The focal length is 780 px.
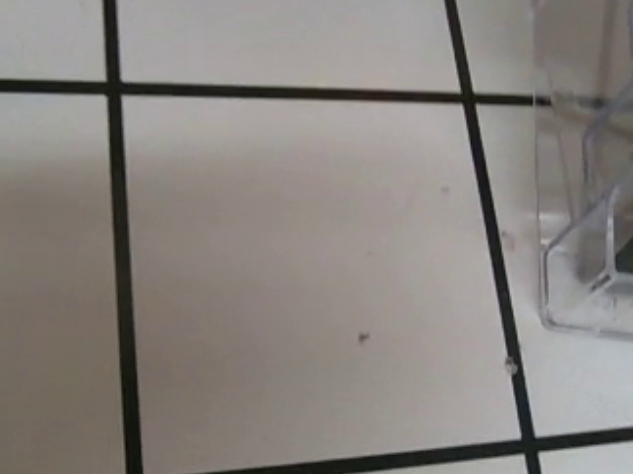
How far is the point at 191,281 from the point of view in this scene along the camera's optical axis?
0.190m

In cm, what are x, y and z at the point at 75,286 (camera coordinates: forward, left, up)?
(18.3, 5.7, -1.2)

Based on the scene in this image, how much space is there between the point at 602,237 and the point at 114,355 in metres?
0.131

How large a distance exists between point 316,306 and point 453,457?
0.168 ft

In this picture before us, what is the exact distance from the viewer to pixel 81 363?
17.7cm

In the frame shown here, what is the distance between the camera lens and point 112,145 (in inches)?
7.76

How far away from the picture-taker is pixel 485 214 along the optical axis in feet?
0.713

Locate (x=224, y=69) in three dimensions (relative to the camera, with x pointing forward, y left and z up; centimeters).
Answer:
(21.2, 2.5, 4.5)

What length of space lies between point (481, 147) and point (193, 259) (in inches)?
3.53

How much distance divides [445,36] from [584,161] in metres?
0.055

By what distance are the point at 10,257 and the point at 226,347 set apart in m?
0.054

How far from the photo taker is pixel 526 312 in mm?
210

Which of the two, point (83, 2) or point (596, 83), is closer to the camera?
point (83, 2)

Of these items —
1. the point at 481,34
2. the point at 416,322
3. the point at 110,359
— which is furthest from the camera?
the point at 481,34

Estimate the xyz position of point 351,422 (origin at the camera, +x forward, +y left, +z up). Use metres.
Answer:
(0.188, -0.009, -0.046)

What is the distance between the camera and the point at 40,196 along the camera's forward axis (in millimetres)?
188

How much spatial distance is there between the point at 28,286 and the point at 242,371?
5.3 centimetres

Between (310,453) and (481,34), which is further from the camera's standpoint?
(481,34)

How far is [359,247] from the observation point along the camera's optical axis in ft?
0.670

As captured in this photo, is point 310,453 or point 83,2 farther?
point 83,2

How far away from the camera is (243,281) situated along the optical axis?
0.634 ft

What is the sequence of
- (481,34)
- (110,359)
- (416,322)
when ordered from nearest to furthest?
1. (110,359)
2. (416,322)
3. (481,34)

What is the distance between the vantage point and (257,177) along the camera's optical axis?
0.204 m
